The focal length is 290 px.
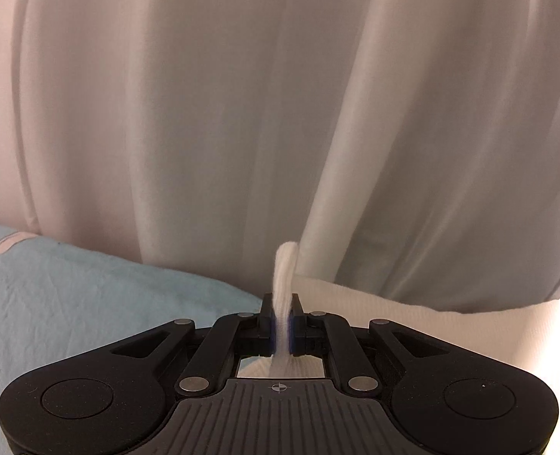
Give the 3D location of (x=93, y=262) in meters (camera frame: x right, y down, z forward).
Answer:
(-0.210, 0.038, 0.276)

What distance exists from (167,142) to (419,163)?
24.3 centimetres

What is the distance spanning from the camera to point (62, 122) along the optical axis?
0.245 m

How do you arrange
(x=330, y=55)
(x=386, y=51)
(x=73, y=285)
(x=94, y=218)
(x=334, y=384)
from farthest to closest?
(x=94, y=218)
(x=73, y=285)
(x=330, y=55)
(x=386, y=51)
(x=334, y=384)

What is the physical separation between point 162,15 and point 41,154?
22.9 cm

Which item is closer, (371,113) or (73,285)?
(371,113)

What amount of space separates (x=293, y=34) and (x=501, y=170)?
0.252 metres

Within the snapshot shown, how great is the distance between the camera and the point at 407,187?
0.880ft

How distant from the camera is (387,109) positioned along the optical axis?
8.24 inches

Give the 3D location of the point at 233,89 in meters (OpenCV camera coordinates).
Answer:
(-0.040, -0.121, 0.230)

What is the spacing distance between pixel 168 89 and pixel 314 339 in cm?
23.8

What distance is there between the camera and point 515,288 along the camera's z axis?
332 mm

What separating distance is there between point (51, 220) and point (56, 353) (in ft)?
0.716

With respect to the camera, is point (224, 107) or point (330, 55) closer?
point (330, 55)

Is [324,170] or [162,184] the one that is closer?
[324,170]

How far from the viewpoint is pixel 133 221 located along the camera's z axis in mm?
306

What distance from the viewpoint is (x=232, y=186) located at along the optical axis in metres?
0.277

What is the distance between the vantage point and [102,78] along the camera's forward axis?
0.221m

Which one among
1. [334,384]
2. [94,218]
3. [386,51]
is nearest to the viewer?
[334,384]

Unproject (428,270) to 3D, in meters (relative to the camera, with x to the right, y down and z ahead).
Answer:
(0.186, 0.053, 0.325)

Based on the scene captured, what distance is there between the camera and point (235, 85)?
0.228 m

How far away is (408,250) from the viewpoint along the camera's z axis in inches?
12.34

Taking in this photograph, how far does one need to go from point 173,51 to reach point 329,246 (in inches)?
9.34
